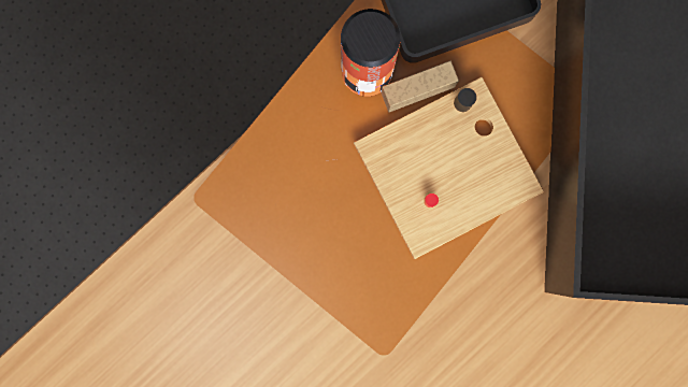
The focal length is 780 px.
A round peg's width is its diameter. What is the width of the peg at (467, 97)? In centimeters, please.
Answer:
2
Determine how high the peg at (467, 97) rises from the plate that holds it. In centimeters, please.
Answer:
3
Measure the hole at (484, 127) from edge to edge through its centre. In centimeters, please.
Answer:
2
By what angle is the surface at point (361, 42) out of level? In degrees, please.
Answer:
0
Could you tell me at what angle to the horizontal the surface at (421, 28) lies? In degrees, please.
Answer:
0
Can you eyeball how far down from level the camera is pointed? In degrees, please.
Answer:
85
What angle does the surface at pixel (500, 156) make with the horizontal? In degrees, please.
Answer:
0
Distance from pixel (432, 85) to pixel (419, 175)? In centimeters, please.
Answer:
9
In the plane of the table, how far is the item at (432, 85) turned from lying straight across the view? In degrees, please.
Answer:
21
